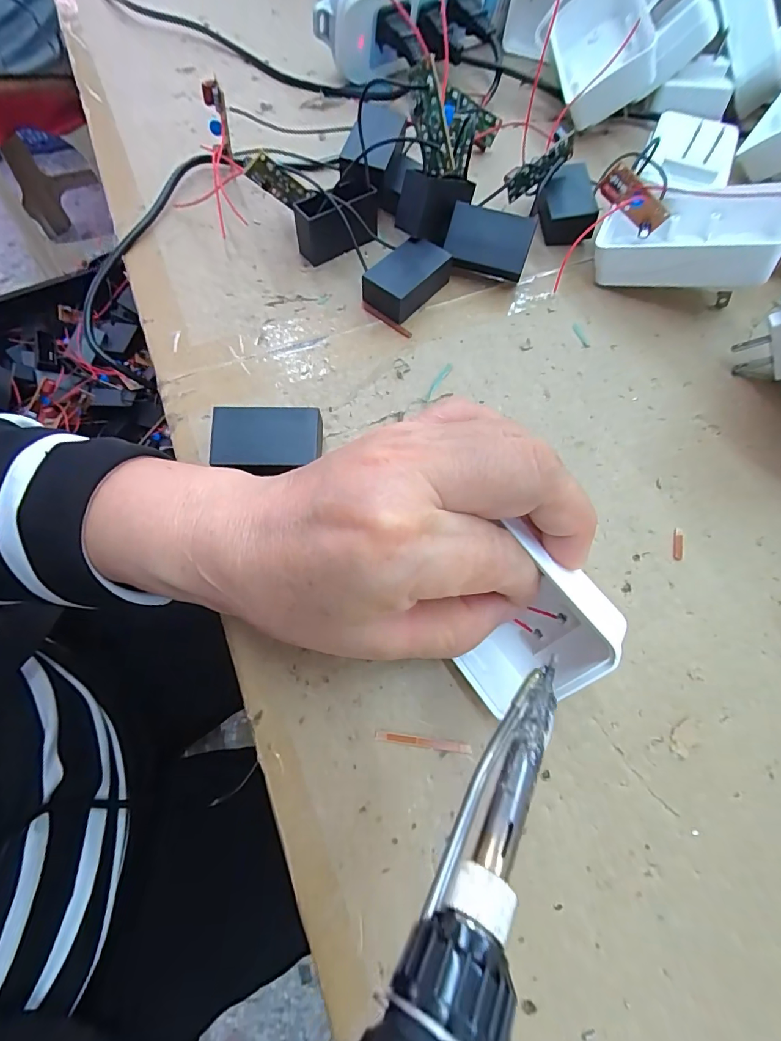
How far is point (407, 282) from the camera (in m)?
0.237
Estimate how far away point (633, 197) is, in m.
0.250
